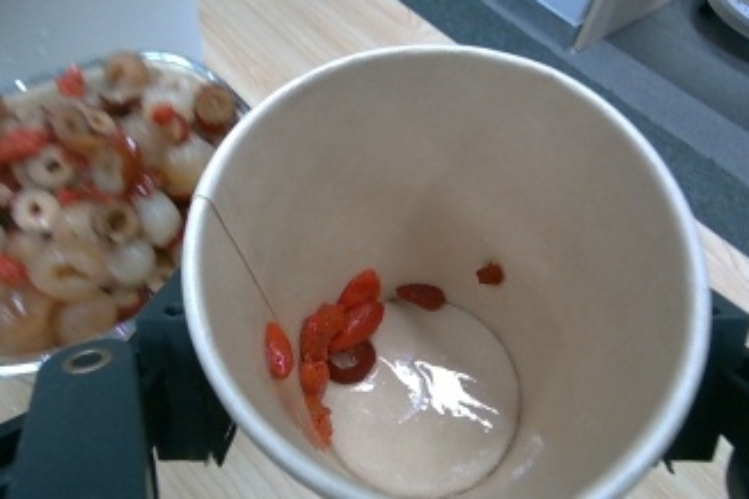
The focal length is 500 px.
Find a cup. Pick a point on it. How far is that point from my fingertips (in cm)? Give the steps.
Where the fingertips would meet: pixel (413, 253), depth ≈ 11.2 cm
Cup: pixel (452, 259), depth ≈ 15.1 cm
Forward = object depth - fingertip depth = 15.1 - 11.2 = 3.9 cm
Right of the fingertips ≈ 1.5 cm
Down from the fingertips ≈ 0.4 cm
Distance = √(forward² + right² + down²) = √(3.9² + 1.5² + 0.4²) = 4.2 cm
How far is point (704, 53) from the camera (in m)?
1.582
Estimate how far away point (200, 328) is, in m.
0.065
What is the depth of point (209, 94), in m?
0.219
